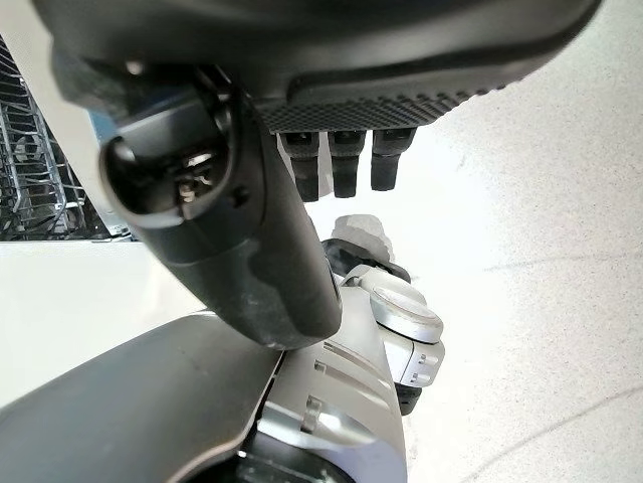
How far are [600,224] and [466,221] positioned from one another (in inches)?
8.50

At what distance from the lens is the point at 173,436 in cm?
7.4

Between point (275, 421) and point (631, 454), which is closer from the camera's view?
point (275, 421)

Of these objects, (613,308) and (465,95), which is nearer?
(465,95)

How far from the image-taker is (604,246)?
52.5 cm

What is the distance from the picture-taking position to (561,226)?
536mm

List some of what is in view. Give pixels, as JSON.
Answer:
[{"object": "pale speckled floor", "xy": [543, 202]}]

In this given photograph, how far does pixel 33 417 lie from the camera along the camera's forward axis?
7.4cm

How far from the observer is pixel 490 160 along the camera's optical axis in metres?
0.555

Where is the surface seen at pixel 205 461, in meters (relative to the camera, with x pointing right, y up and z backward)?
(-0.027, -0.049, -0.071)

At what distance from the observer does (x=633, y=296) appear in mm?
522

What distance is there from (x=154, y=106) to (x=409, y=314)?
25.7 cm

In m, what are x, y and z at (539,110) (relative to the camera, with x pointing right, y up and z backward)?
(0.386, 0.249, -0.534)

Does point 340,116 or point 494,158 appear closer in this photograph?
point 340,116

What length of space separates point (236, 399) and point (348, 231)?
544 mm

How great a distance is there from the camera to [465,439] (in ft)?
1.993

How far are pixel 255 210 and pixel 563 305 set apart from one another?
2.207 ft

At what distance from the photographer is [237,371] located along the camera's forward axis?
101 mm
